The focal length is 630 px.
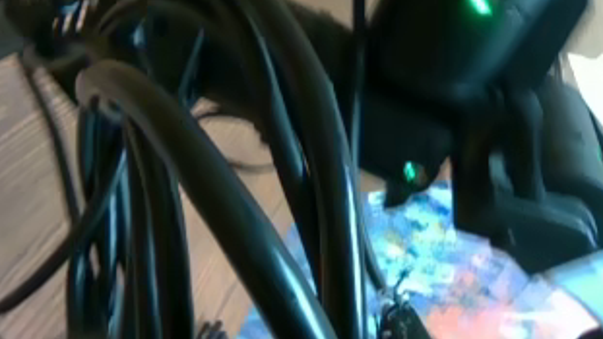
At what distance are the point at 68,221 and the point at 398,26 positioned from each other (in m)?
0.375

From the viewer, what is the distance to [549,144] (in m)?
0.259

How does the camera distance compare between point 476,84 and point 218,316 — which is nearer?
point 476,84

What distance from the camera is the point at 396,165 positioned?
26.5 cm

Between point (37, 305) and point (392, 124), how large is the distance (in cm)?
34.5

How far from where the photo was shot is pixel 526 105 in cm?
24.7

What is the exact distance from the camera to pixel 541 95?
10.89 inches

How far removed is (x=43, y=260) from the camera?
0.501m

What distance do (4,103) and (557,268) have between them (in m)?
0.402

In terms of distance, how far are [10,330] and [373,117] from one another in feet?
1.093

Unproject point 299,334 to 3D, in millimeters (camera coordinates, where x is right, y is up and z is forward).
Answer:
(0, -19, 75)

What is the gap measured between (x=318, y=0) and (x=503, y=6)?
74.5 centimetres

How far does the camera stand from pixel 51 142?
514 mm

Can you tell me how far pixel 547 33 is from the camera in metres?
0.228

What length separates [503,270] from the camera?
107.7cm

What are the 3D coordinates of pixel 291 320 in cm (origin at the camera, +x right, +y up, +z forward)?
(-0.1, -1.7, 7.6)

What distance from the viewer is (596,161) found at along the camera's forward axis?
0.272 meters

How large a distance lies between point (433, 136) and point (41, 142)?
362 millimetres

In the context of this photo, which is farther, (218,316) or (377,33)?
(218,316)

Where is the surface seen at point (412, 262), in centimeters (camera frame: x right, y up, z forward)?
(19.6, -16.2, 111.3)
